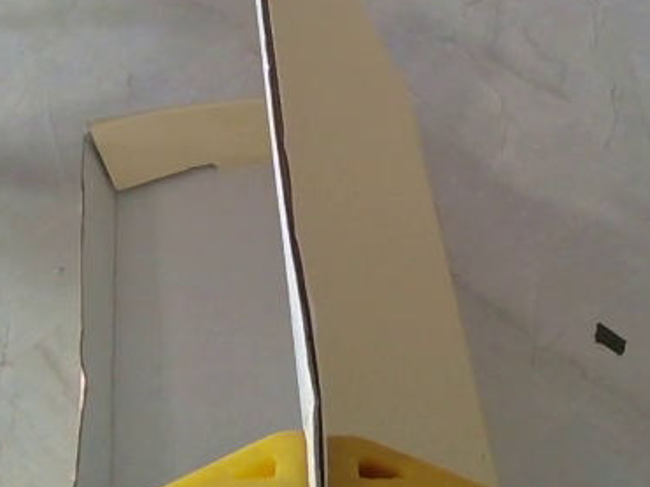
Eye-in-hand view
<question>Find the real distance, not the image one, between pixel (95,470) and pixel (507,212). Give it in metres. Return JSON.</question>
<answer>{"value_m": 0.226}</answer>
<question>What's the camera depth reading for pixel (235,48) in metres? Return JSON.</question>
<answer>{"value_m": 0.448}</answer>
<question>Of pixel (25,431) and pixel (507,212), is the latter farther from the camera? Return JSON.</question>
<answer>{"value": true}</answer>
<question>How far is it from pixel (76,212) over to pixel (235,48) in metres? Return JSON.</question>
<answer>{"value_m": 0.154}</answer>
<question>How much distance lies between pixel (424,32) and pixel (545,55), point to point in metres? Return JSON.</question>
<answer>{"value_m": 0.077}</answer>
